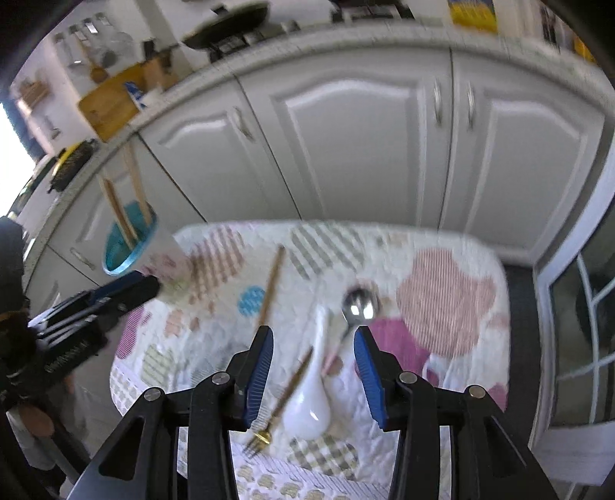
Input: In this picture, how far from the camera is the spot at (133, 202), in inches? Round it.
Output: 11 inches.
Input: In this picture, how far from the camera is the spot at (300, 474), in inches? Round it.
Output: 7 inches.
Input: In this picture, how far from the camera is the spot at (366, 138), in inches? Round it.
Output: 18 inches.
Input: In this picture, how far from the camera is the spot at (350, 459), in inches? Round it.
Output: 7 inches.
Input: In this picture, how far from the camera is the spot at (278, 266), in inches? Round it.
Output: 12 inches.
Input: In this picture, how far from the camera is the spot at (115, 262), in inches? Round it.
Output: 11 inches.
